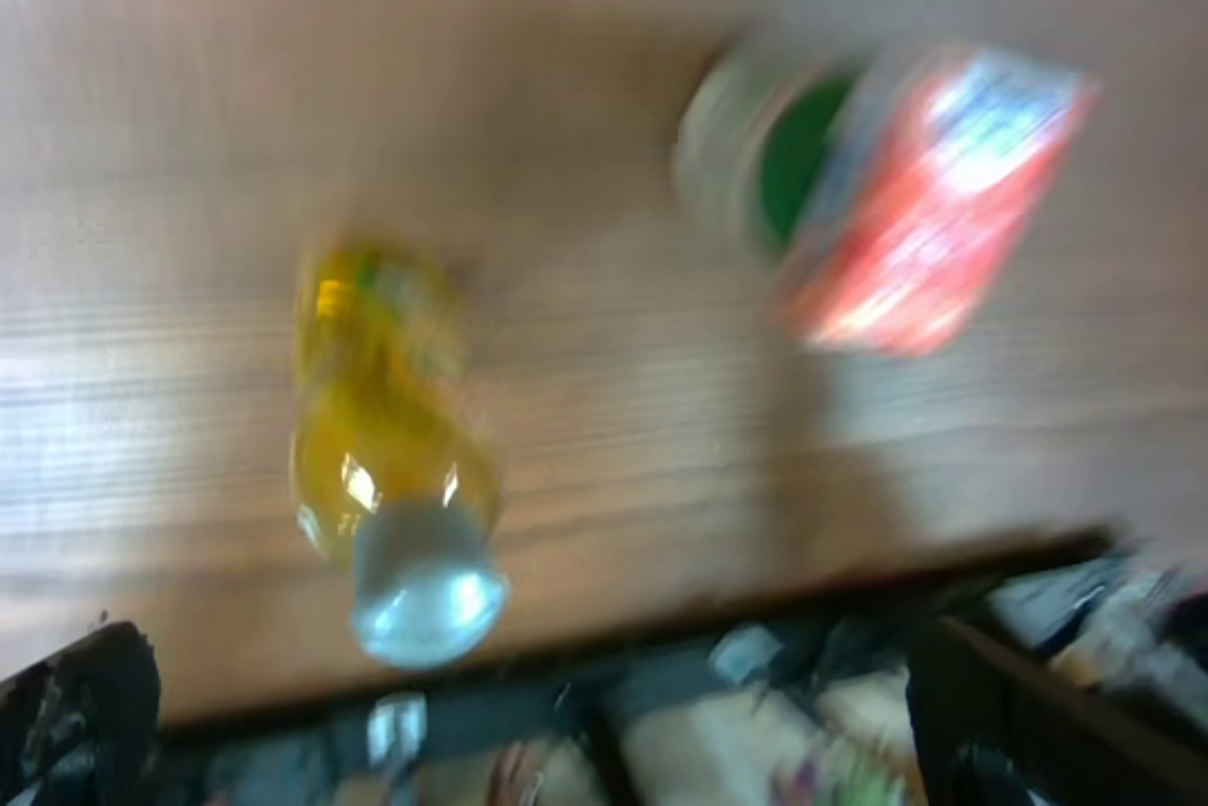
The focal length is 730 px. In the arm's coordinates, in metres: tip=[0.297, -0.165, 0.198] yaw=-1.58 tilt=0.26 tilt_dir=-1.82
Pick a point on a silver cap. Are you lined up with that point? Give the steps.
Silver cap: pixel (432, 592)
Going straight down, the gripper lands at: (396, 225)
Gap right in the image ~ -0.008 m (measured in the arm's xy plane; from this camera angle, the point appears right of the landing spot)
Gap up in the image ~ -0.029 m
Image right, in the arm's axes = (cos(yaw), sin(yaw)) = (cos(-1.58), sin(-1.58)) = (-0.009, -1.000)
Image up, in the arm's axes = (-sin(yaw), cos(yaw)) = (1.000, -0.009)
Move = gap right * image right + gap up * image up = -0.008 * (-0.009, -1.000) + (-0.029) * (1.000, -0.009) = (-0.029, 0.008) m
Goal = tip + move = (0.297, -0.165) + (-0.029, 0.008) = (0.268, -0.157) m
Length of the move = sqrt((-0.029)**2 + 0.008**2) = 0.030 m
Lined up (within 0.02 m)? 0.030 >= 0.02, so no
